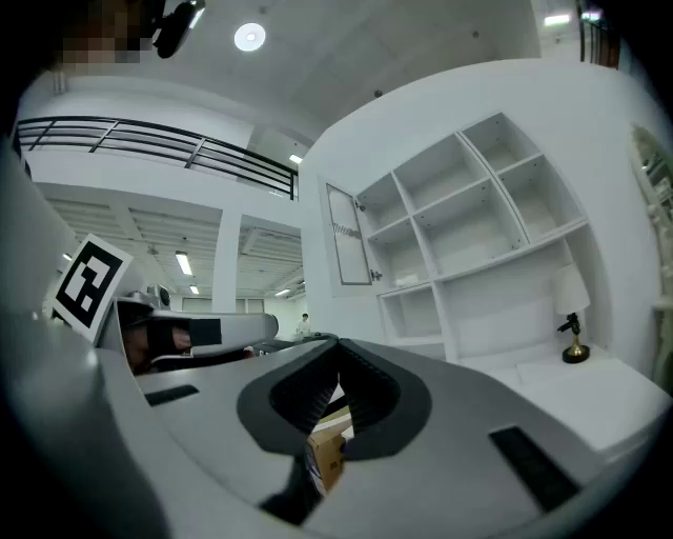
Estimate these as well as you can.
What depth does the camera see the surface at (240, 160) at? A rough figure will do. Reply in plain English.
About 203 centimetres from the camera.
How far are the surface at (236, 200) and the surface at (217, 258) from each other? A rough figure will do. Reply in plain English.
Roughly 75 centimetres.
How far is the surface at (224, 245) from the surface at (274, 227)? A rough figure will do. Reply in plain English.
Roughly 76 centimetres in a straight line.
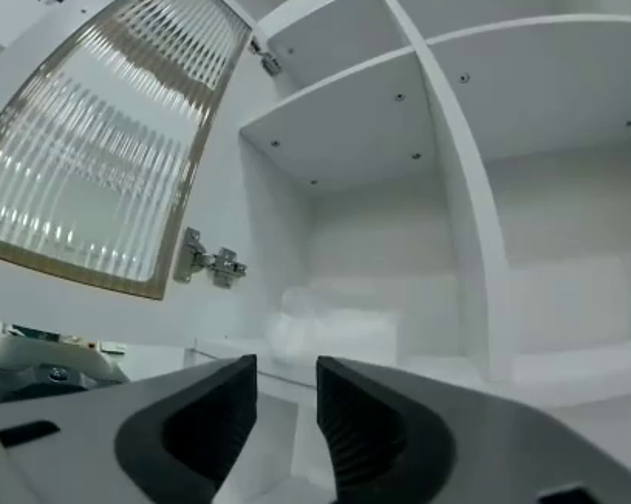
What depth does the camera see the surface at (393, 305) at? A rough figure will do. Reply in plain English.
About 38 centimetres from the camera.
How far are the surface at (480, 292) and the surface at (319, 143) from each other? A rough figure will do. Reply in plain English.
Roughly 31 centimetres.
How far is the surface at (177, 57) from the surface at (393, 305)? A rough figure will do. Reply in plain English.
Roughly 49 centimetres in a straight line.
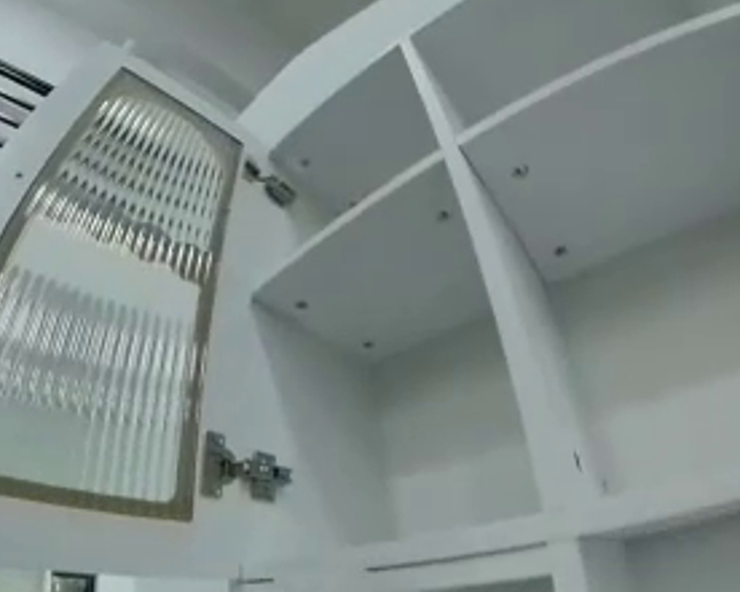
What depth does the camera see the surface at (722, 290) at? A rough figure will do. Reply in plain English.
About 36 centimetres from the camera.
How far are the surface at (722, 290) and the surface at (663, 502) from each other? A rough figure will do. Reply in plain English.
Roughly 34 centimetres.
How far is the surface at (309, 255) from the surface at (103, 210)? A rough figure will do. Reply in plain English.
Roughly 21 centimetres in a straight line.
